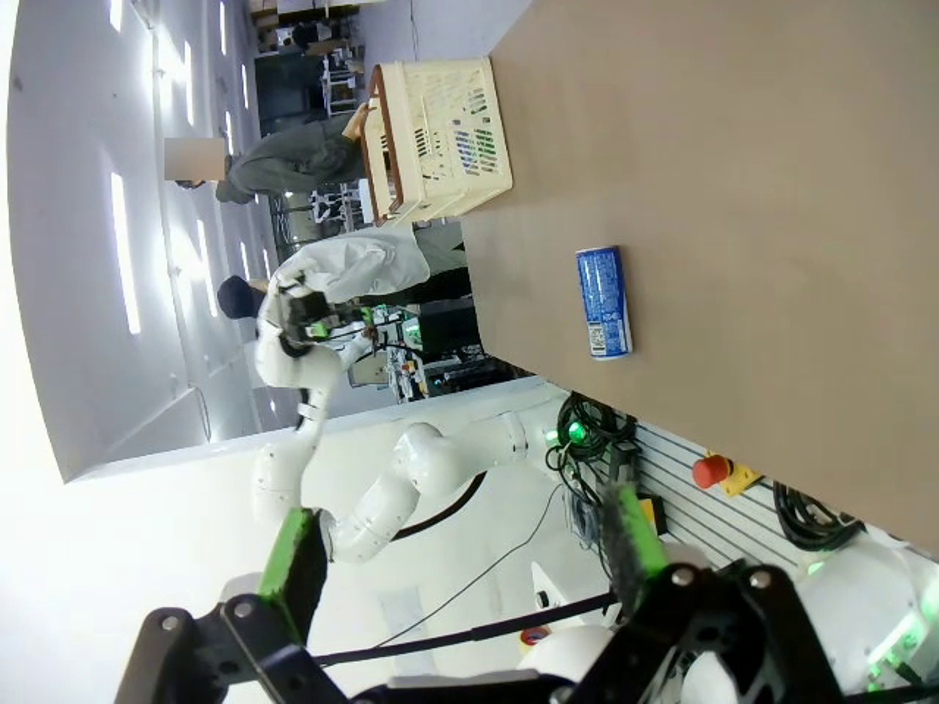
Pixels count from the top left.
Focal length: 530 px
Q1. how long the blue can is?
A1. Estimated 0.133 metres.

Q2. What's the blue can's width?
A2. I'd put it at 0.052 metres.

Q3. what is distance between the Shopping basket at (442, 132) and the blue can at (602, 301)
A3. They're about 0.442 metres apart.

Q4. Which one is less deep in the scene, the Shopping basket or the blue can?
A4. Looks like the blue can.

